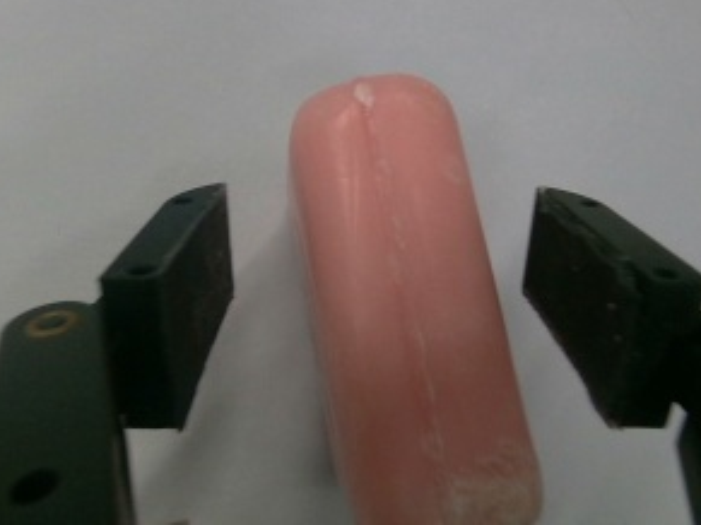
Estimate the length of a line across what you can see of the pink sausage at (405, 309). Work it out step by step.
Actual span ~ 3.0 cm
Edge pixels: (317, 330), (495, 288)
Span in pixels = sqrt((495 - 317)**2 + (330 - 288)**2) = 183 px
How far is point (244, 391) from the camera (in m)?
0.12
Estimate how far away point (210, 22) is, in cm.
14.1
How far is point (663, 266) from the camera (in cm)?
7.3
